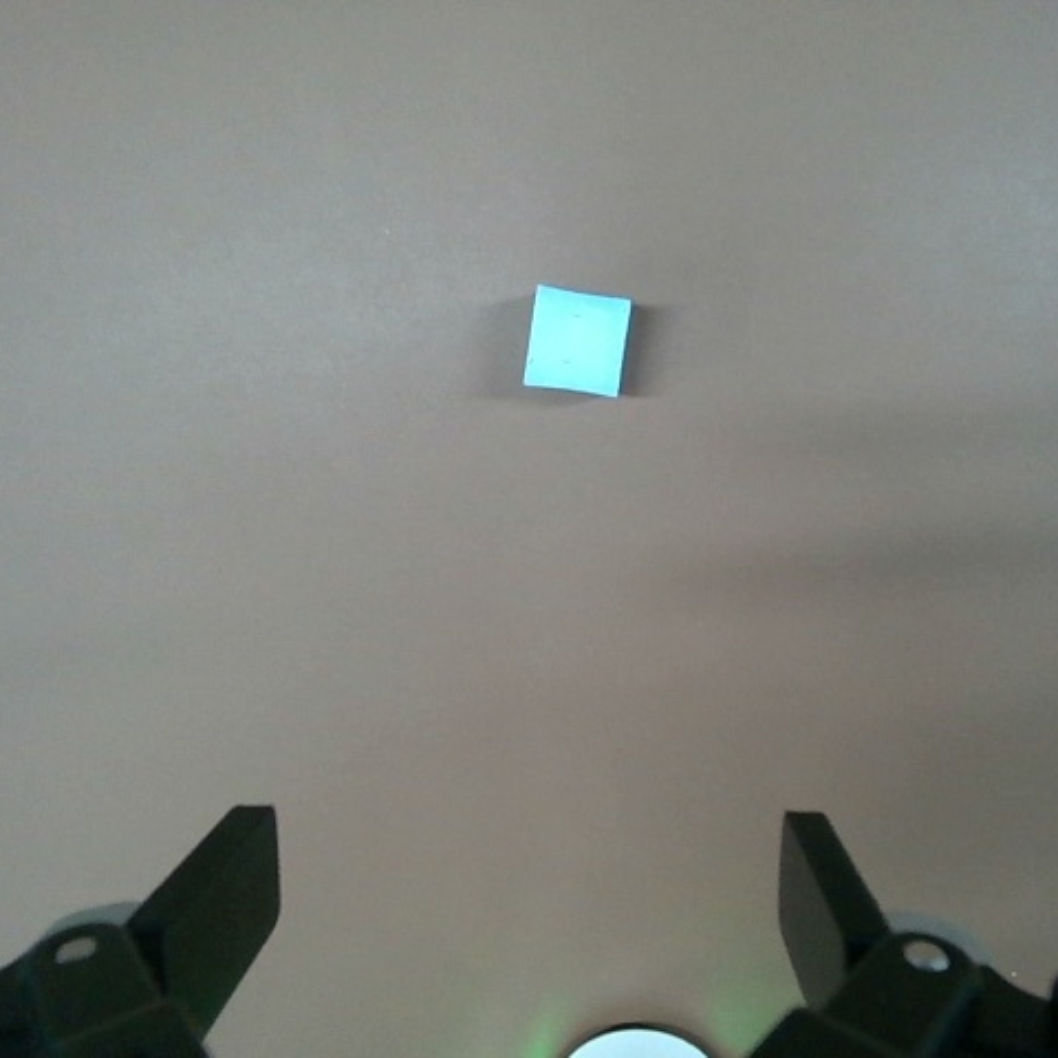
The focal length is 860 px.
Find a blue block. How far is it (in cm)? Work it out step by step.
Location: (580, 329)
Opposite edges: (570, 389), (584, 293)
Apparent span = sqrt((584 - 570)^2 + (389 - 293)^2) = 97 px
Physical span ≈ 5.9 cm
Depth = focal length * physical span / apparent span = 860 * 5.9 / 97 = 52.3 cm
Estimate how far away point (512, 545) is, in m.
0.611
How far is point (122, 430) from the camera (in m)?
0.603
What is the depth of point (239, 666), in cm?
63.6
